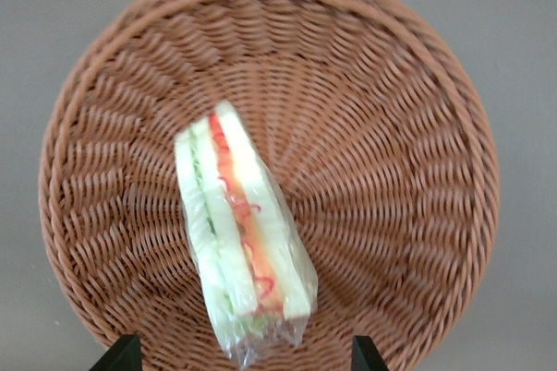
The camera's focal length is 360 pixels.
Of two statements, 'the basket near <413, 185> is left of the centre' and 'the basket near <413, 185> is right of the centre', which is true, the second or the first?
the second
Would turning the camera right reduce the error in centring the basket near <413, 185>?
yes
